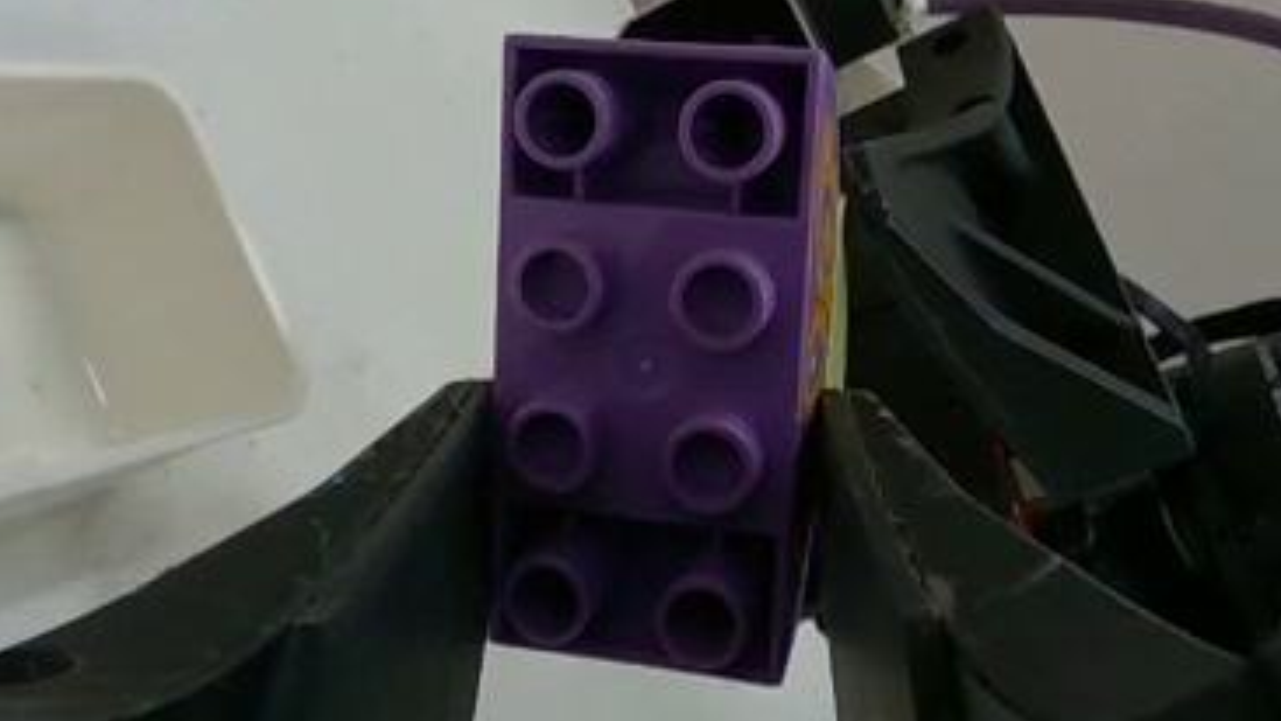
<question>I need the width of the purple two-by-four brick. (Unit: mm) A rough figure will do.</question>
<answer>32 mm.</answer>
<question>What does the purple two-by-four brick measure lengthwise in mm? A rough figure will do.</question>
<answer>62 mm.</answer>
<question>Report the depth value at the purple two-by-four brick. (Unit: mm) A rough figure will do.</question>
<answer>141 mm.</answer>
